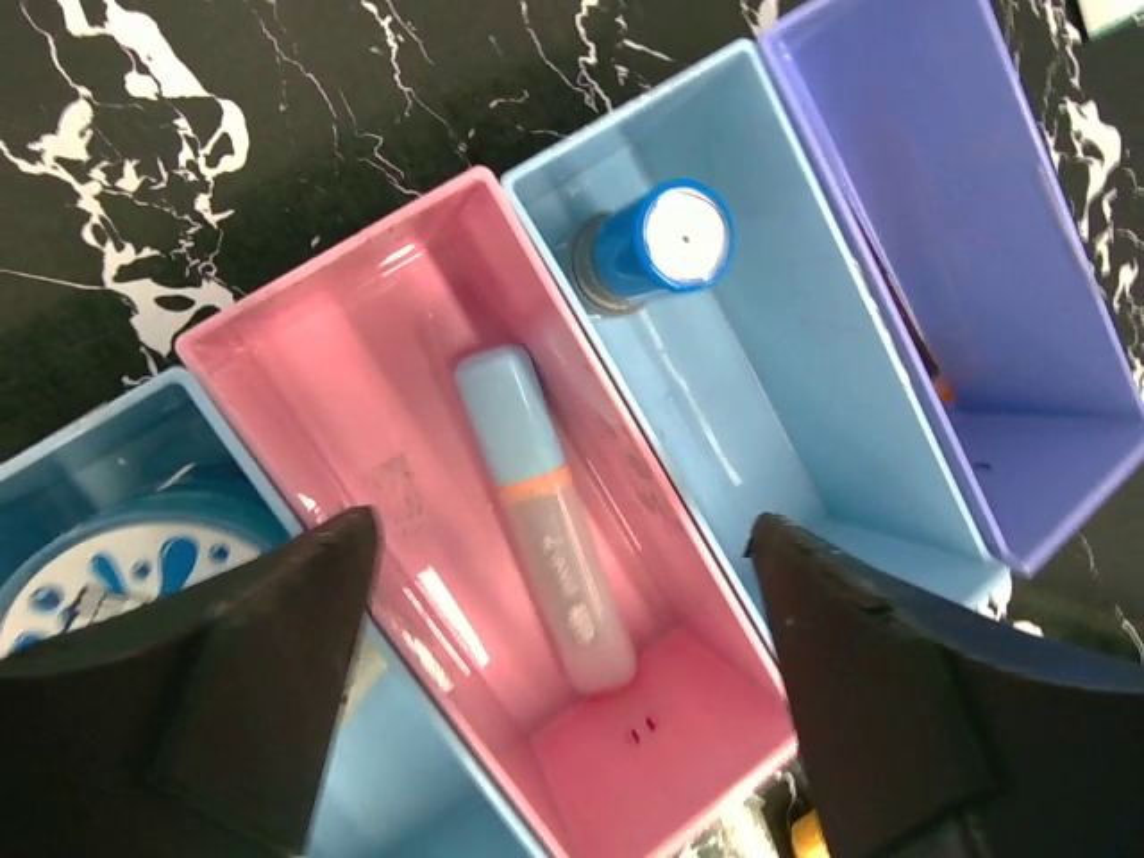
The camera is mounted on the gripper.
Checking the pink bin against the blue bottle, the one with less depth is the blue bottle.
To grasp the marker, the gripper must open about 25 mm.
